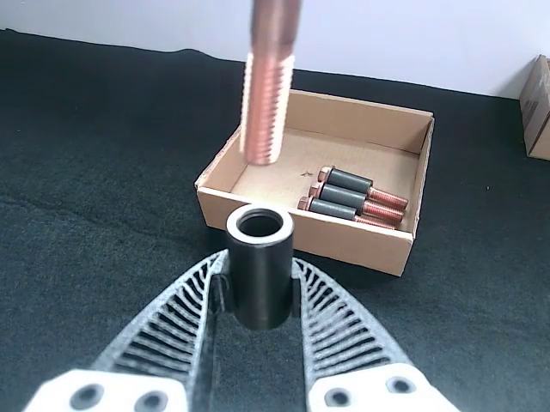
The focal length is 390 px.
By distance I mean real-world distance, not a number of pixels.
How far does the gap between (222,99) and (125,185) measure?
152mm

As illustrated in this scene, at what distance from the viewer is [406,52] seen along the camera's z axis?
0.409 metres

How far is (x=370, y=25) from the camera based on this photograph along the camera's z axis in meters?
0.404

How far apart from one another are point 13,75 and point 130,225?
341 mm

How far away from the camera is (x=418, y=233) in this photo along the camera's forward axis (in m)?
0.286

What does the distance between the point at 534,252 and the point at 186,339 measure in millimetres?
268

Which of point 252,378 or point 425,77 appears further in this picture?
point 425,77

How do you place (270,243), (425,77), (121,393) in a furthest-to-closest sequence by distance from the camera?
1. (425,77)
2. (270,243)
3. (121,393)

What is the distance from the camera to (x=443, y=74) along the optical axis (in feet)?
1.346

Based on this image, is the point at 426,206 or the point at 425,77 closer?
the point at 426,206

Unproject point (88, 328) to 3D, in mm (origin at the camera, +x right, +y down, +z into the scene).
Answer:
(-113, 80, 244)

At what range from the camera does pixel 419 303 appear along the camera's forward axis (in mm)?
246

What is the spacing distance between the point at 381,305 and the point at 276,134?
0.182 m

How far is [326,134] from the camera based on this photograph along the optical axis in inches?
14.31

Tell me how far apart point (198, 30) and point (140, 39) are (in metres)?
0.090

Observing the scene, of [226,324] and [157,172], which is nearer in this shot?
[226,324]

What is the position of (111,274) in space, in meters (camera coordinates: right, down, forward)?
(-0.111, 0.052, 0.272)

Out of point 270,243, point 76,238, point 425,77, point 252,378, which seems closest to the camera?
point 270,243

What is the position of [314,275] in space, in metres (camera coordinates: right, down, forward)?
(0.013, 0.023, 0.118)

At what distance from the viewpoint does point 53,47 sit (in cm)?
55.1

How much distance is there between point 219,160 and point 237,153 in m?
0.029

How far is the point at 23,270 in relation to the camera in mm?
278

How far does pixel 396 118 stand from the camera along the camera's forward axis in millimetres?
327
